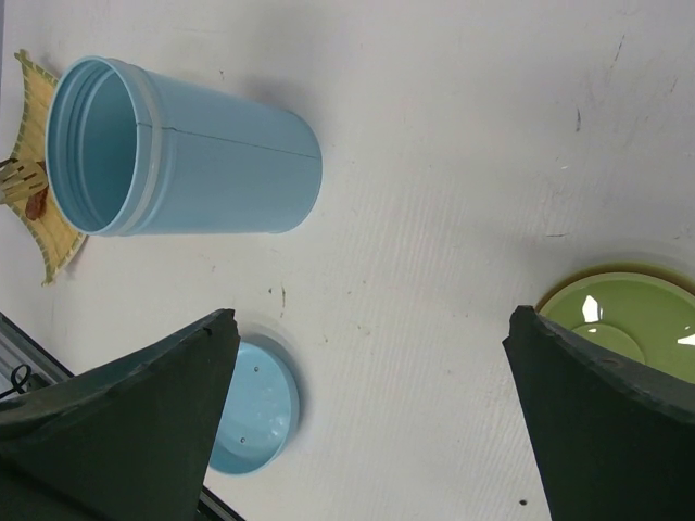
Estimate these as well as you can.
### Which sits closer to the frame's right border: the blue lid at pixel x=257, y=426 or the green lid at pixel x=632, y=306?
the green lid

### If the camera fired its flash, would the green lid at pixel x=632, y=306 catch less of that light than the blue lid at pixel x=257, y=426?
no

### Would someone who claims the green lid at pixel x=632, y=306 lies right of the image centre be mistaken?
no

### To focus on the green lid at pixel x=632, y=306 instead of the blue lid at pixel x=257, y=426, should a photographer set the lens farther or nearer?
nearer

